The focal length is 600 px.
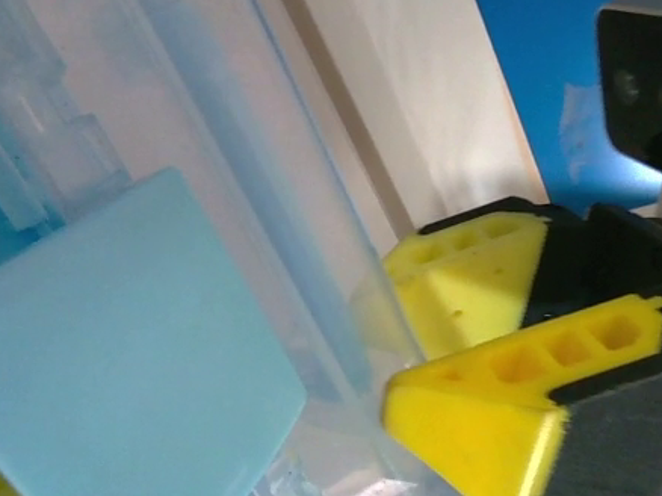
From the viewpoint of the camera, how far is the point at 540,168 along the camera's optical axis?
56.0 centimetres

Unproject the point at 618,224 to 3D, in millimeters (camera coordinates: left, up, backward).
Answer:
(-85, 7, -170)

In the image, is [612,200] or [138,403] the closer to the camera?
[138,403]

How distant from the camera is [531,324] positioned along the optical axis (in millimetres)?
184

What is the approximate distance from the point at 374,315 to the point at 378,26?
0.457 metres

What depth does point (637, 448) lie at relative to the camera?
4.66 inches

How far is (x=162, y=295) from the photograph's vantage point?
87 millimetres

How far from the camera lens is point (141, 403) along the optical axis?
0.081m

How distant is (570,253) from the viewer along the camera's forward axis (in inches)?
7.06

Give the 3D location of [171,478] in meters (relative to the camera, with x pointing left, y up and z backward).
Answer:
(0.022, -0.032, -0.082)

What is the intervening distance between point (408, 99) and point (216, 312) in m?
0.508

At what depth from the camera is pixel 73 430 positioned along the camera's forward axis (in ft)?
0.241

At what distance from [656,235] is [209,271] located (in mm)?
128

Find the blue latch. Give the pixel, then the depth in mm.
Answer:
(100, 387), 77 mm

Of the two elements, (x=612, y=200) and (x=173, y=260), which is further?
(x=612, y=200)

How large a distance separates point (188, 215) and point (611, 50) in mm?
129

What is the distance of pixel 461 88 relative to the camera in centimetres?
54.8

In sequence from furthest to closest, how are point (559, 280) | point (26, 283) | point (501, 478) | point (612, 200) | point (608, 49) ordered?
point (612, 200), point (559, 280), point (608, 49), point (501, 478), point (26, 283)
